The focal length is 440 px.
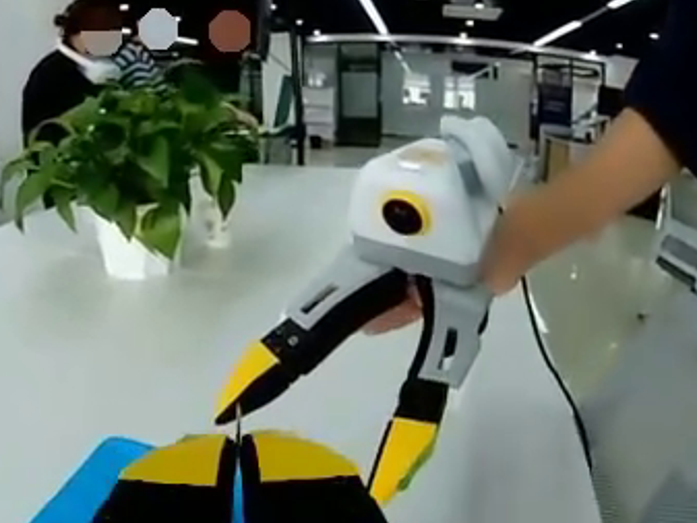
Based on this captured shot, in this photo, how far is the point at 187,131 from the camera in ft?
1.828

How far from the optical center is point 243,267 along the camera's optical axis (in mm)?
712

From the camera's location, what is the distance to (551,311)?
7.983ft

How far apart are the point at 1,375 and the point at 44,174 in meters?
0.286

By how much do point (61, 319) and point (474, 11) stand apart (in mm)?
5877

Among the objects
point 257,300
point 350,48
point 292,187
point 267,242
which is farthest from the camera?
point 350,48

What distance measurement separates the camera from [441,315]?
0.226m

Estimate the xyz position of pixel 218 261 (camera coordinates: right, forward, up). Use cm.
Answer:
(-22.6, 73.8, -0.1)

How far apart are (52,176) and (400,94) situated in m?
5.624

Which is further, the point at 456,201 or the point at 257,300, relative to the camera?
the point at 257,300

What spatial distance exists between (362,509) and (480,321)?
0.166 m

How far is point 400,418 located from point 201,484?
13.2 centimetres

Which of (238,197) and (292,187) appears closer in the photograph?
(238,197)

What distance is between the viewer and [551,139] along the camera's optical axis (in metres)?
5.146

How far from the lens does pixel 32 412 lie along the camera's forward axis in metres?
0.319

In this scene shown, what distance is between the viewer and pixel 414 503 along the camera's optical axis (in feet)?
0.972

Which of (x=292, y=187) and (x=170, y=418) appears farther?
(x=292, y=187)

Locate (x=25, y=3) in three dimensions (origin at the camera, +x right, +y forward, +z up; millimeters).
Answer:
(-2191, 2078, 1897)

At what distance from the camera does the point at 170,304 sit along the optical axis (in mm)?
569

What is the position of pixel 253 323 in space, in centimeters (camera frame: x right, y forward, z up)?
(-11.9, 54.3, -8.0)

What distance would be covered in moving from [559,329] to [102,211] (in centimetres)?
234.5

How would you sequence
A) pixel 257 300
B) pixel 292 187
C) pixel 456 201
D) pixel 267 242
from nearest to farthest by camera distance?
pixel 456 201, pixel 257 300, pixel 267 242, pixel 292 187

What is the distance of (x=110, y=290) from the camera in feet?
1.933
